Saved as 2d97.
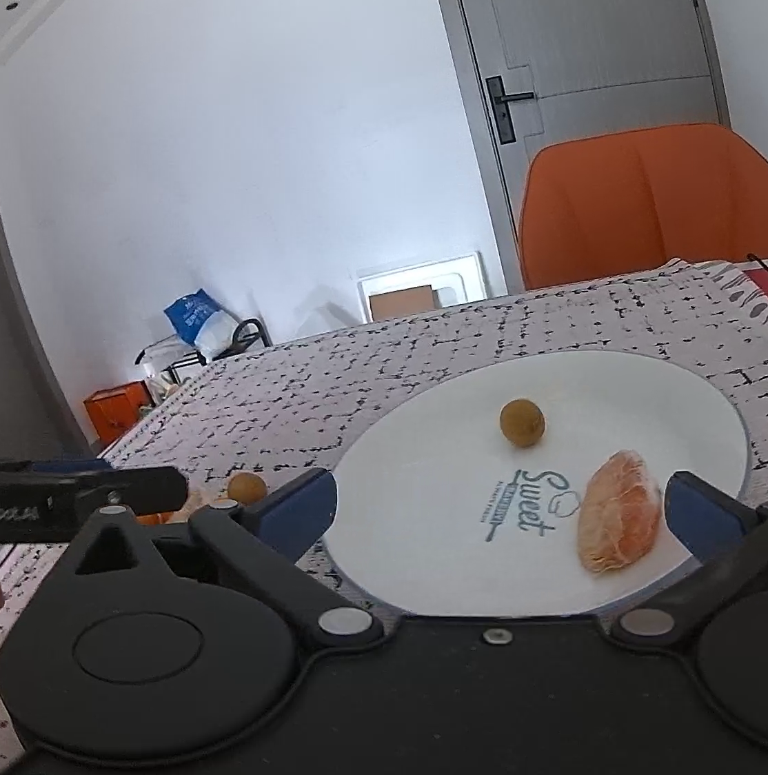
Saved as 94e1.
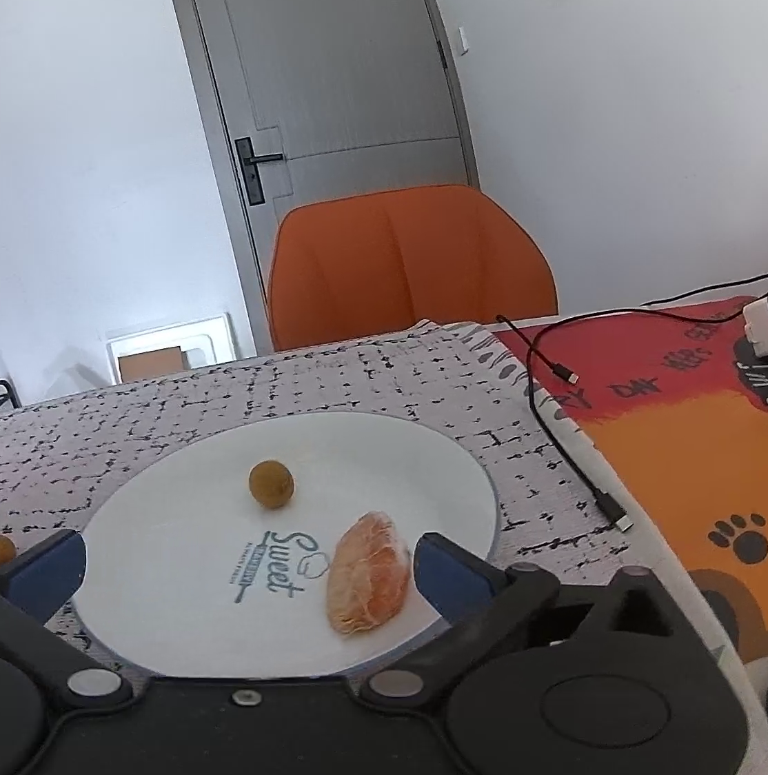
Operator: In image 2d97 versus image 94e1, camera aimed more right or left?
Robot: Left
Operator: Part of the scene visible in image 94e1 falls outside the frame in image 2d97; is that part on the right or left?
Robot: Right
